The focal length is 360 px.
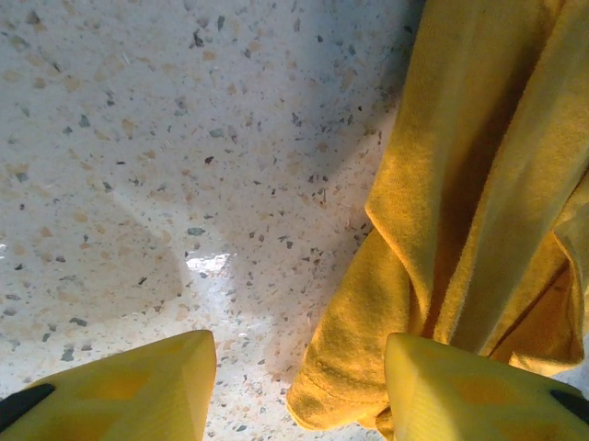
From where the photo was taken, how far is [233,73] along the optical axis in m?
0.086

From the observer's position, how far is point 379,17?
95mm

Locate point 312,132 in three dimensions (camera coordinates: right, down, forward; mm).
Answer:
(5, -24, 100)

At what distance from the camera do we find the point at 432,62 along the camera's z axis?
0.098 metres

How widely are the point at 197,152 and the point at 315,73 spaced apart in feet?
0.121

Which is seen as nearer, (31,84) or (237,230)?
(31,84)

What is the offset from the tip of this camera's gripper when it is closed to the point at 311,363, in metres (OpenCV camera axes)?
(0.004, 0.013, 0.025)

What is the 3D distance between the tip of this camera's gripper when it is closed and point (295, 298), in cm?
2.9

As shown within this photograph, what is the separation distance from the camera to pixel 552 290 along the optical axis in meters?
0.179

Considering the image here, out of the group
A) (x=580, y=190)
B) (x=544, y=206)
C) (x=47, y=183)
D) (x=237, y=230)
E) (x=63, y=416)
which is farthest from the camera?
(x=580, y=190)

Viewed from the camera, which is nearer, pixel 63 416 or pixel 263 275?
pixel 63 416

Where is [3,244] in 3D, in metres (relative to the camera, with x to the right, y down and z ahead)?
(-0.065, 0.006, 0.079)

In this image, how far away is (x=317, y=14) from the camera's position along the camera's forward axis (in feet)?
0.290

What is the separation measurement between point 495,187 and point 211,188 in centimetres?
9.3

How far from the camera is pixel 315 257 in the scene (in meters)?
0.118

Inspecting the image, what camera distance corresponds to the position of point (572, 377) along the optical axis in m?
0.253

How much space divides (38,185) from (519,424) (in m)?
0.103

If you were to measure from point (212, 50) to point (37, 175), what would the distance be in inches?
1.87

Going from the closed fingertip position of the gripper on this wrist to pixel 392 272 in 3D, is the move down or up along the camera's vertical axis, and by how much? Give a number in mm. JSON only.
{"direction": "up", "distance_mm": 18}

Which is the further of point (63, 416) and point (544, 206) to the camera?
point (544, 206)

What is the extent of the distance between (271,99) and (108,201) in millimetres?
47

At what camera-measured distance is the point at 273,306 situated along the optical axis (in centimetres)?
11.8

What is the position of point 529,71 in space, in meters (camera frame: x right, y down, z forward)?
(0.079, -0.050, 0.119)

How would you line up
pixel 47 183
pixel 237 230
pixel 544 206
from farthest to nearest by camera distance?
1. pixel 544 206
2. pixel 237 230
3. pixel 47 183

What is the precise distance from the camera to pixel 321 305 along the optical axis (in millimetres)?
127

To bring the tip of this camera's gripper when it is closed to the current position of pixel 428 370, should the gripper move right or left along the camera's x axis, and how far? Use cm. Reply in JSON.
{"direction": "right", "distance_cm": 2.5}

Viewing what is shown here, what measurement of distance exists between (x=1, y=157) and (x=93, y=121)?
0.063 feet
